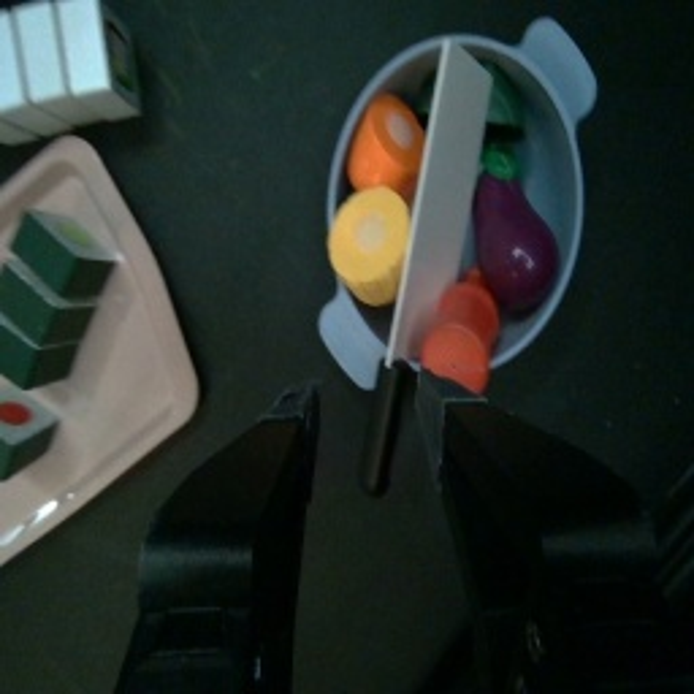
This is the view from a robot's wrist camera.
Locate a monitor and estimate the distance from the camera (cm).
There isn't a monitor in this view.

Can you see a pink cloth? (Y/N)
N.

